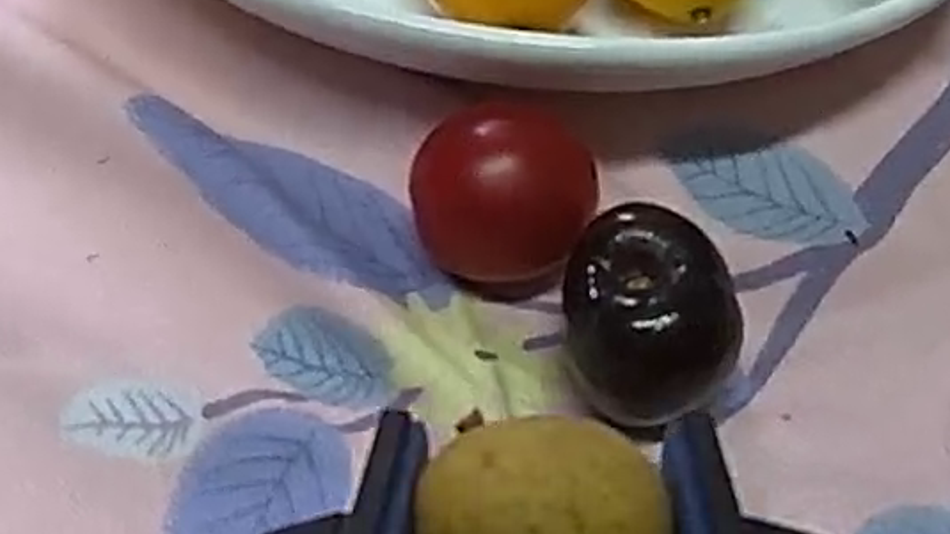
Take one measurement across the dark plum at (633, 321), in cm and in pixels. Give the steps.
Real size ≈ 2.8 cm
Opposite edges: (563, 343), (736, 290)
Size in pixels = √((736 - 563)² + (343 - 290)²) = 181 px
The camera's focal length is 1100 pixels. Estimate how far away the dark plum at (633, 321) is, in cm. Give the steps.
Depth = focal length · real size / size in pixels = 1100 · 2.8 / 181 = 17.0 cm
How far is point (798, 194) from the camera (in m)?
0.219
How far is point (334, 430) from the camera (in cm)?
17.1
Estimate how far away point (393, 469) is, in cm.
10.8
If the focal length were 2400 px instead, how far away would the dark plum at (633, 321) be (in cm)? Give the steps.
Depth = focal length · real size / size in pixels = 2400 · 2.8 / 181 = 37.1 cm
